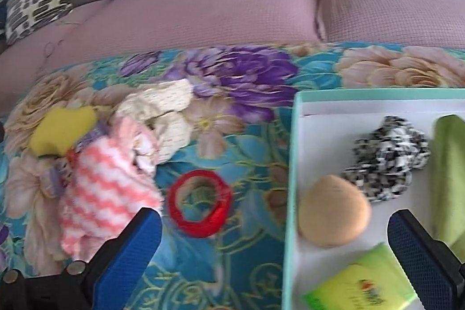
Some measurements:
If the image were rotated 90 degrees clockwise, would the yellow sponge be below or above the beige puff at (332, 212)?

above

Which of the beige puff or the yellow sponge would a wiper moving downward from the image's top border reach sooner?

the yellow sponge

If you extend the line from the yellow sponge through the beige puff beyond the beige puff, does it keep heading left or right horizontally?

right

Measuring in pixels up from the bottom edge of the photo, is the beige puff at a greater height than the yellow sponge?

no

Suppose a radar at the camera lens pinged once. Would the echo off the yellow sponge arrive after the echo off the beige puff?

yes

